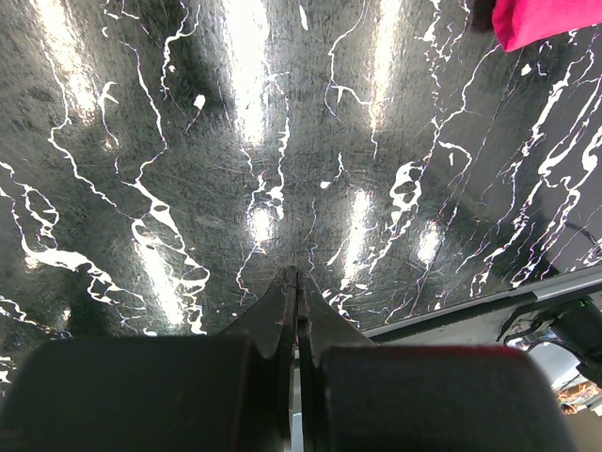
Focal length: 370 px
my fingertips and the cloth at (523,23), less than 10 cm apart?
Answer:
No.
